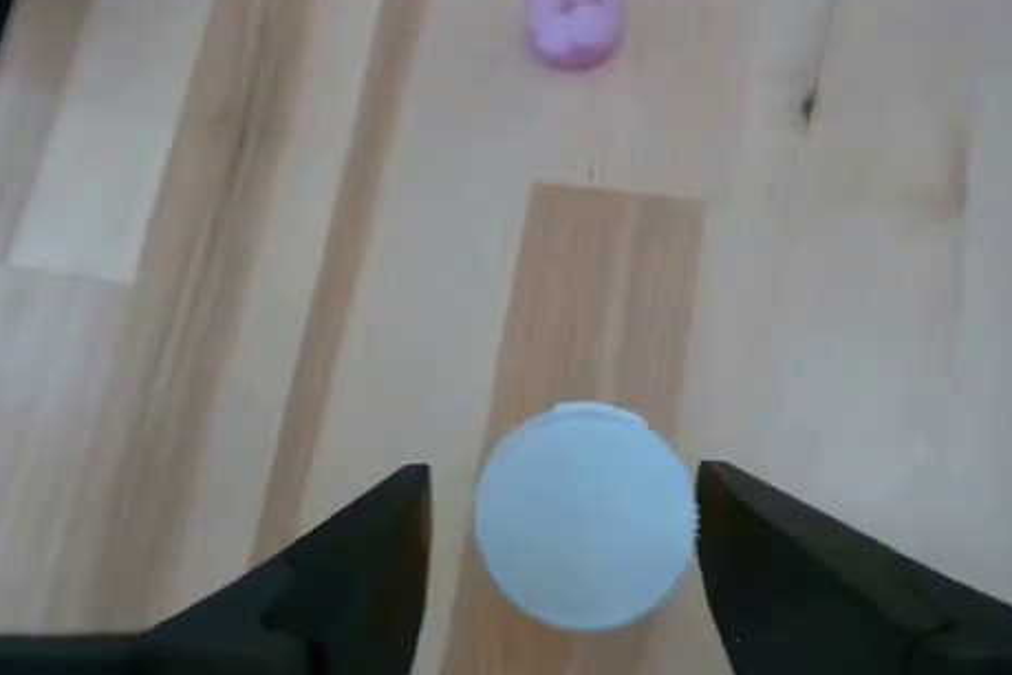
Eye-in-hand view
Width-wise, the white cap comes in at 25 mm.
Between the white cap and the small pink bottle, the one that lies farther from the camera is the small pink bottle.
